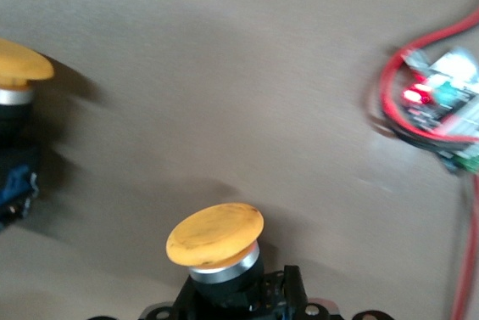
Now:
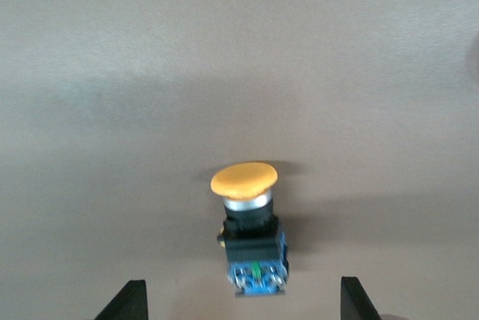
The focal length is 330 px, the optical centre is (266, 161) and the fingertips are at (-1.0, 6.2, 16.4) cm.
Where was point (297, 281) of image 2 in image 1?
[33, 247]
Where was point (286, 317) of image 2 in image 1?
out of view
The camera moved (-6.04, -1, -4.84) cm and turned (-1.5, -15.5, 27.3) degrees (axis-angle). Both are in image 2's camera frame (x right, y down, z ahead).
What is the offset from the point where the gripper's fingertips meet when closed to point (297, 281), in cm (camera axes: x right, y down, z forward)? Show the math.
In image 1: (33, 247)
Lens distortion: small
Without the rotation = (33, 247) rotated by (1.5, 15.5, -27.3) degrees = (199, 295)
Shift in x = 199 - 297 = -98 px
Pixels from centre = 199 - 266 = -67 px
Depth = (focal length · move right - pixels from centre · move ahead) / shift = (330 · (-6.04) - (-67) · (-4.84)) / (-98) = (-1993.2 - 324.28) / (-98) = -2317.48 / (-98) = 23.6 cm
Right of the camera = (x - centre x) · depth / focal length = (297 - 266) · 23.6 / 330 = 2.2 cm
Down from the camera = (y - centre y) · depth / focal length = (281 - 161) · 23.6 / 330 = 8.6 cm
From the fingertips = (right, down, depth) - fingertips = (2.2, 8.6, 23.6) - (-1.0, 6.2, 16.4) = (3.2, 2.4, 7.2) cm
Between the fingers? no
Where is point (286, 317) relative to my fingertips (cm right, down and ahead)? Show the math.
In image 1: out of view, so can't triangulate
Depth ≈ 23.7 cm
Right of the camera = (x - centre x) · depth / focal length = (286 - 266) · 23.7 / 330 = 1.4 cm
Down from the camera = (y - centre y) · depth / focal length = (317 - 161) · 23.7 / 330 = 11.2 cm
From the fingertips = (right, down, depth) - fingertips = (1.4, 11.2, 23.7) - (-1.0, 6.2, 16.4) = (2.4, 5.0, 7.3) cm
Between the fingers? no
